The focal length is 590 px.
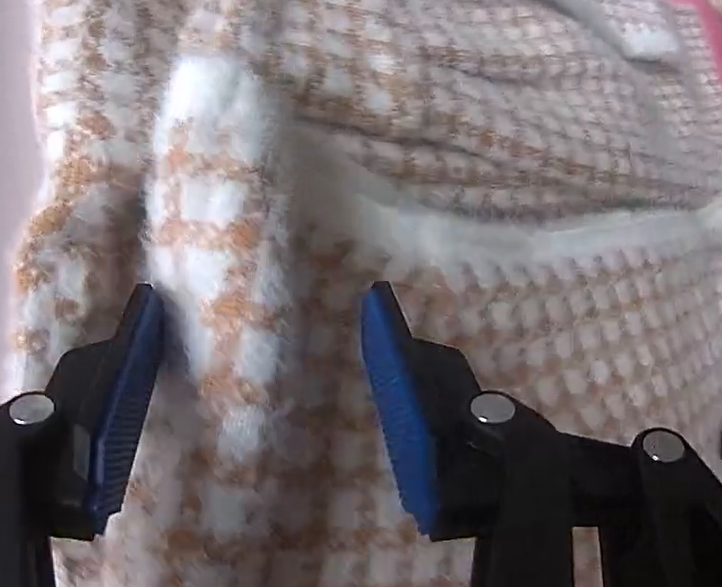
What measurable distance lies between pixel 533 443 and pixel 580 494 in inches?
0.43

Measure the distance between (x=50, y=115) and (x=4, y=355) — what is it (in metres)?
0.056

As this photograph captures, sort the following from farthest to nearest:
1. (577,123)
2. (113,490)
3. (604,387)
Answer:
(577,123) > (604,387) > (113,490)

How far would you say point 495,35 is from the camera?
0.693 feet

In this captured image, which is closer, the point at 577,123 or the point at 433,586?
the point at 433,586

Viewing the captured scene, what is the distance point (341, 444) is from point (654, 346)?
0.437ft

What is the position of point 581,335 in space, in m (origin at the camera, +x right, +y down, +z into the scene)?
(0.073, 0.017, 0.188)

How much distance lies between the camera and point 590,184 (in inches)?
8.36

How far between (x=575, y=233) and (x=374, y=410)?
0.104 meters

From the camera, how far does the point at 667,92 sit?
308 millimetres

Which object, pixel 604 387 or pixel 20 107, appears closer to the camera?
pixel 20 107

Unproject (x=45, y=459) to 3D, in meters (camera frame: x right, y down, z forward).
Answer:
(-0.042, 0.025, 0.071)

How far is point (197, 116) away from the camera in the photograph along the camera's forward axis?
0.388 ft

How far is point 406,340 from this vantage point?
106 millimetres

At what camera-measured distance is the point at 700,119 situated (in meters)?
0.340

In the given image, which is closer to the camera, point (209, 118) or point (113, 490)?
point (113, 490)

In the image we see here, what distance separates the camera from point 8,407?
0.248 ft

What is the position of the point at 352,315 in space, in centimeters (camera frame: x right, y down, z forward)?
(-0.2, 0.5, 14.4)

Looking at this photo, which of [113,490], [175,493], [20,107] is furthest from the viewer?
[20,107]

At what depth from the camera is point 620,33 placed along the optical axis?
292 millimetres

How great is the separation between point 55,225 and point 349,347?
72 mm

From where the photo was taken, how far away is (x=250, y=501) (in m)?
0.111

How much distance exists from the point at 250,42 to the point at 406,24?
66mm
